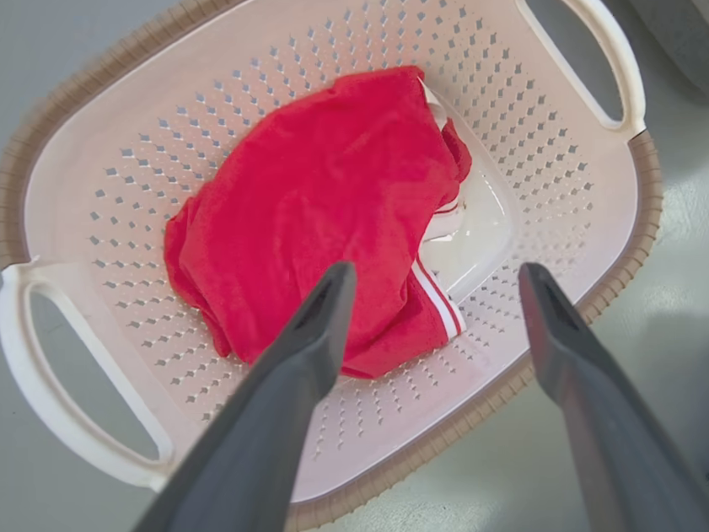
camera depth of the surface at column 370, row 158 (mm)	285
the surface at column 161, row 247–the surface at column 370, row 158 distance (mm)	151
camera-to-surface at column 173, row 335 distance (mm)	261
